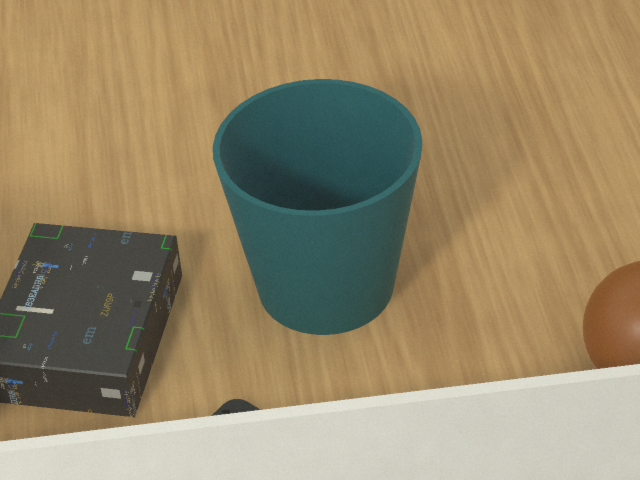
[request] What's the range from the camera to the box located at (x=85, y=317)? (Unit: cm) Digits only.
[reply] 69.8
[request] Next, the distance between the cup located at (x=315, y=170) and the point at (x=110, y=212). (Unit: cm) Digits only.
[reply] 11.0
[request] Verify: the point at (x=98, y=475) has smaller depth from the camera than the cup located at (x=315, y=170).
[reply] Yes.
